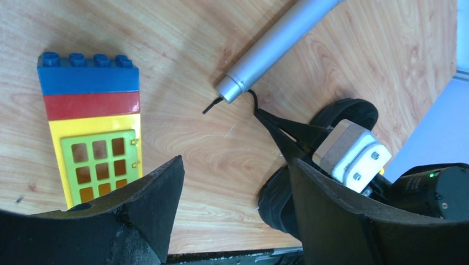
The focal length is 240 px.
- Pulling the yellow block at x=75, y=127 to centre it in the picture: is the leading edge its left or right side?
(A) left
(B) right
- B
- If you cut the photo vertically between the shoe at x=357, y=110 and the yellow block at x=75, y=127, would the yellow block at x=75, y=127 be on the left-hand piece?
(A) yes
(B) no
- A
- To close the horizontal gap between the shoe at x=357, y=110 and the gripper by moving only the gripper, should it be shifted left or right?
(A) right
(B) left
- A
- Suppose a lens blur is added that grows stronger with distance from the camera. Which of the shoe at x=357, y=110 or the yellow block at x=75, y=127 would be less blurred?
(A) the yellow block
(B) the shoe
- A
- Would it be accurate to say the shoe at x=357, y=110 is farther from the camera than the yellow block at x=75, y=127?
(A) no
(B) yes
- B
